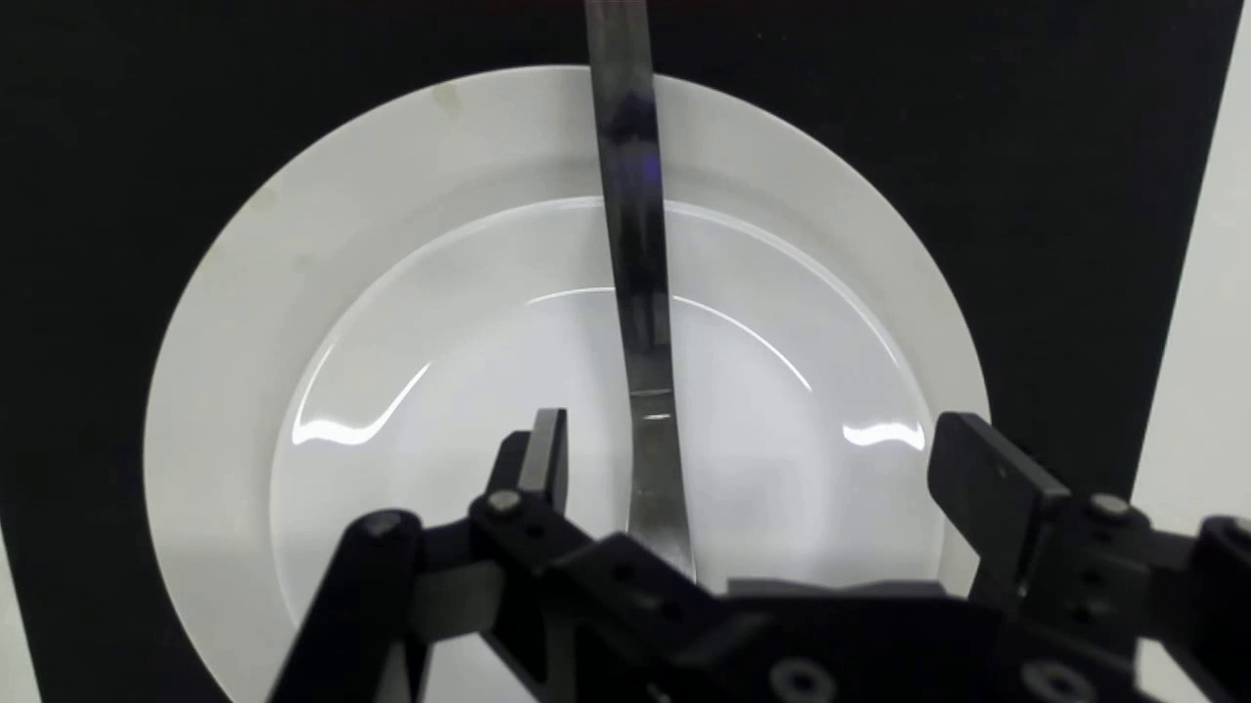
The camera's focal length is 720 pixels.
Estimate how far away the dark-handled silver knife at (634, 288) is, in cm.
19.4
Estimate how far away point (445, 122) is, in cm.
18.8
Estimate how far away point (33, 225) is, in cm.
21.5
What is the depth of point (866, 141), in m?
0.21
